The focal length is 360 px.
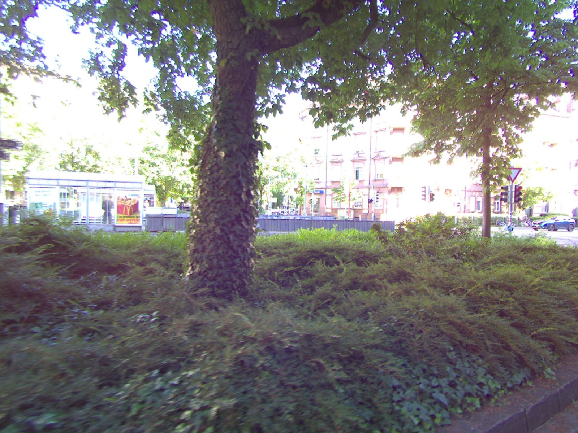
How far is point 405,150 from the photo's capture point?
522 inches

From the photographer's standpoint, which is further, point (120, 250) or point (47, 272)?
point (120, 250)

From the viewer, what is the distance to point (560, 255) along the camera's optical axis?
6.35 m

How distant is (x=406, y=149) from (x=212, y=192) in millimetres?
10670

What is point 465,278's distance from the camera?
399cm

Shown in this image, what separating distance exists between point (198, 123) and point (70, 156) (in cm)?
4057

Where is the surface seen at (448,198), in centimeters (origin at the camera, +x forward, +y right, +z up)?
(4849, 2140, 230)

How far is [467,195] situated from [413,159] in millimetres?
9583

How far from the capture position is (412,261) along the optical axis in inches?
219

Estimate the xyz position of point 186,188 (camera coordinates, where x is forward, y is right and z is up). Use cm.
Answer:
(409, -119, 31)

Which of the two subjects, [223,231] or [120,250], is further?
[120,250]

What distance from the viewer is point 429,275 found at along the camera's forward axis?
4.09 metres

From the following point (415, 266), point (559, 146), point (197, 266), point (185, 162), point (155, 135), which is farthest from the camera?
point (559, 146)

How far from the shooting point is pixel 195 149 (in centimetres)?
411

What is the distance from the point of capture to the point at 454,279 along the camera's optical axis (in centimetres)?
408

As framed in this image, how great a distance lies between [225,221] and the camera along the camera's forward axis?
3878 millimetres

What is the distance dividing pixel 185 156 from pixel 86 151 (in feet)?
113

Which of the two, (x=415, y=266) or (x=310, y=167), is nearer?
(x=415, y=266)

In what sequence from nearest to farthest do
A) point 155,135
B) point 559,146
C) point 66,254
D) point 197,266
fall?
point 197,266
point 66,254
point 155,135
point 559,146

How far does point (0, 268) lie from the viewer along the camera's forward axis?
10.8 feet

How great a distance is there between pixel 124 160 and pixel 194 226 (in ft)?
120

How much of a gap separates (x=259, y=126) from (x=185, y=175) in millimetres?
1356

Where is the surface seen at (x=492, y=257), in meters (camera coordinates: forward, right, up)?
(6.49, 3.68, -0.71)
